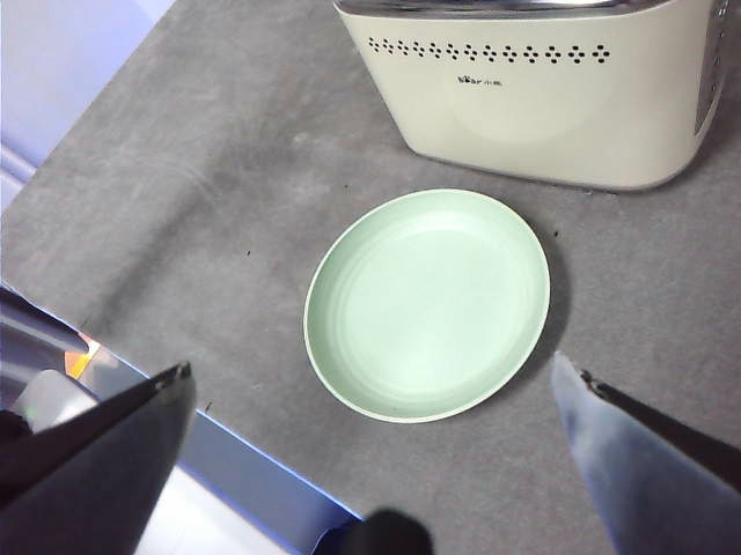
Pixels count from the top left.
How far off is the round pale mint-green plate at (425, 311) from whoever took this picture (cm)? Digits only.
41.5
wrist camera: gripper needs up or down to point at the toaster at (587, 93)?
up
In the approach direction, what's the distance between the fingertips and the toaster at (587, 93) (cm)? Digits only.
21.9
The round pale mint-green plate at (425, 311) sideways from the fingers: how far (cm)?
right: 3.7
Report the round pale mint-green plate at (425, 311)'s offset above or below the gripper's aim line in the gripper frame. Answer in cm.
down: 10.4
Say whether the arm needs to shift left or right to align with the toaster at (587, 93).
right
